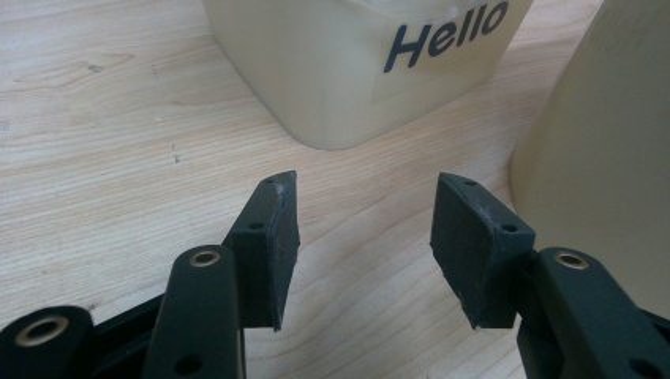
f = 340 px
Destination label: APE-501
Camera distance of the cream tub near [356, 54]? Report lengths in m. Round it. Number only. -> 0.12
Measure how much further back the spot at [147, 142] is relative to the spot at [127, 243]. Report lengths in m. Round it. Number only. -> 0.03
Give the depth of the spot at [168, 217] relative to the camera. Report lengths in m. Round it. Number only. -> 0.14
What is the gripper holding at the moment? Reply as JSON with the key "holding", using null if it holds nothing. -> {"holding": null}
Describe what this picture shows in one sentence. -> A black two-fingered gripper is open above a light wood-grain surface, with a cream container marked "Hello" ahead of it and another smooth cream object on the right.
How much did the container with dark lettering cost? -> Can't tell from the photo.
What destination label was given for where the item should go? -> The destination label given is APE-501.
